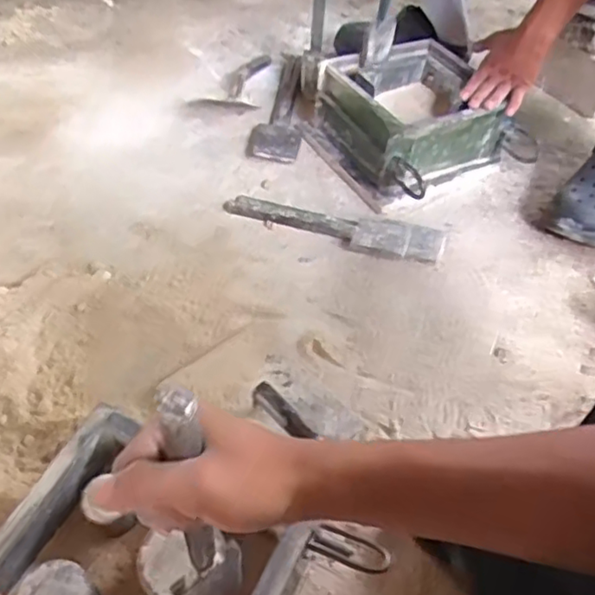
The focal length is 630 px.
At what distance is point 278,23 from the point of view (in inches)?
49.70

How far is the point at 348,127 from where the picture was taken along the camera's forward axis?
99.1cm

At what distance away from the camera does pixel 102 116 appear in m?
1.092

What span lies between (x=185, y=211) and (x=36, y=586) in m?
0.587

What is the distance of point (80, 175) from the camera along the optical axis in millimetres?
1004

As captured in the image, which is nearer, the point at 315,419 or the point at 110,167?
the point at 315,419

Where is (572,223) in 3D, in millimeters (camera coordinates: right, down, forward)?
(400, -107, 913)

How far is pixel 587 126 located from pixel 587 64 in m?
0.106

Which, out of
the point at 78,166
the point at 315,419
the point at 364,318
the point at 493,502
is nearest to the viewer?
the point at 493,502

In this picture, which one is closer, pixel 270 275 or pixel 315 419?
pixel 315 419

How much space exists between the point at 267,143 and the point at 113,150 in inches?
10.14

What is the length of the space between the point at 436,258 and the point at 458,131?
208 millimetres

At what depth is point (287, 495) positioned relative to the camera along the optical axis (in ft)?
1.058

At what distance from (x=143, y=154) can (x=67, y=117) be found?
164 millimetres

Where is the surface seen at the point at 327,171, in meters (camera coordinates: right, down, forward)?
(0.048, -0.202, 1.011)

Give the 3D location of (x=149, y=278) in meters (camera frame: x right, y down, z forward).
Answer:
(-0.207, -0.027, 0.878)

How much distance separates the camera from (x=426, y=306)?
2.785 ft

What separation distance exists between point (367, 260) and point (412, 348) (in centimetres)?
15.0

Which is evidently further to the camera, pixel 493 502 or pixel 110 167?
pixel 110 167

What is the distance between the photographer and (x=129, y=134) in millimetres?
1069

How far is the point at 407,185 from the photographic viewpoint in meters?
0.918

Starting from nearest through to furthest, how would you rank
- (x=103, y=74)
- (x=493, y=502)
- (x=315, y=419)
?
(x=493, y=502) → (x=315, y=419) → (x=103, y=74)

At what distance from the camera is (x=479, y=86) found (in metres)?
0.945
